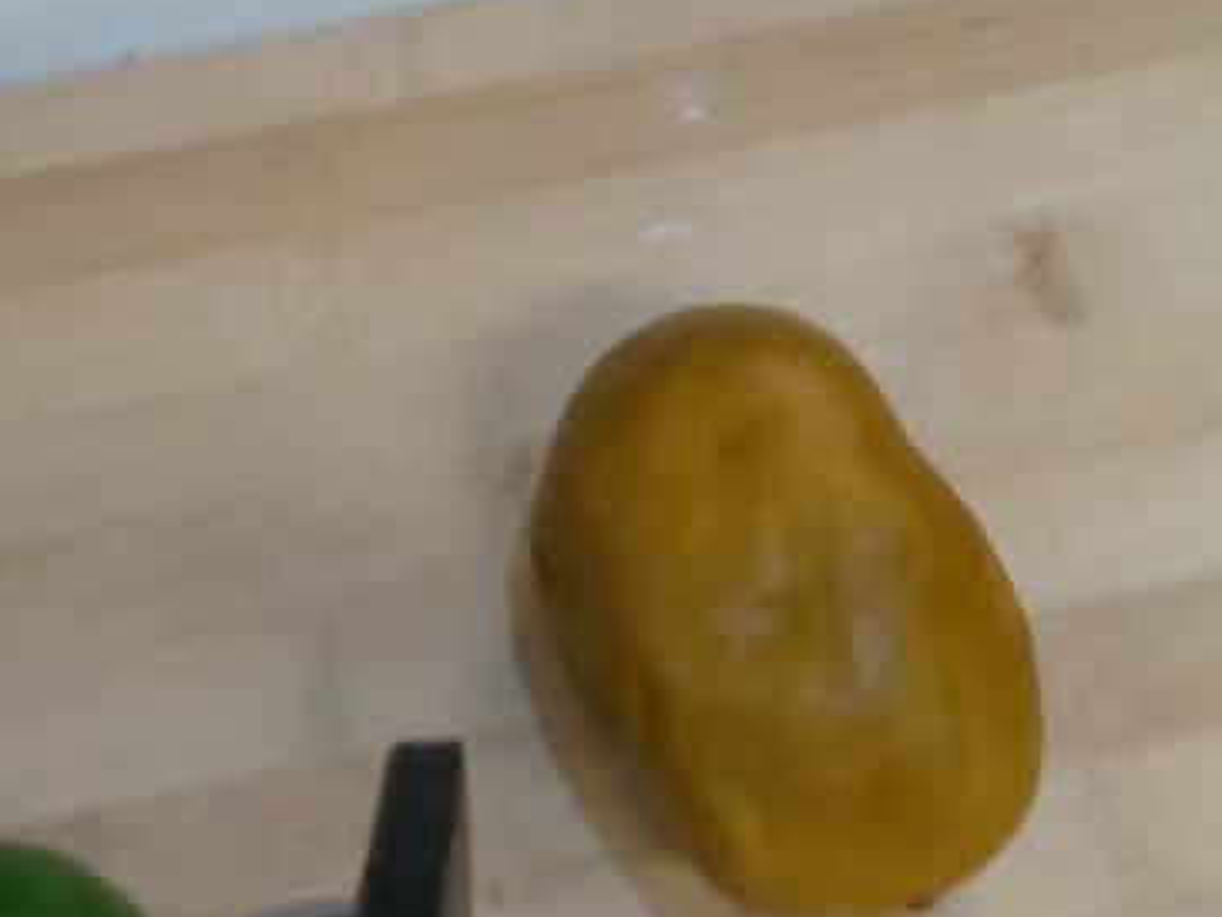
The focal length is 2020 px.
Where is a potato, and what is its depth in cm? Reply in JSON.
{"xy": [773, 596], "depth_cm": 28.2}
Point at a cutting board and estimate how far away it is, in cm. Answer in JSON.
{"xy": [35, 461], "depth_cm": 35.4}
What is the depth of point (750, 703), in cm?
27.9
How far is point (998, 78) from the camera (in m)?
0.376
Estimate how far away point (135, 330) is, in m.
0.364
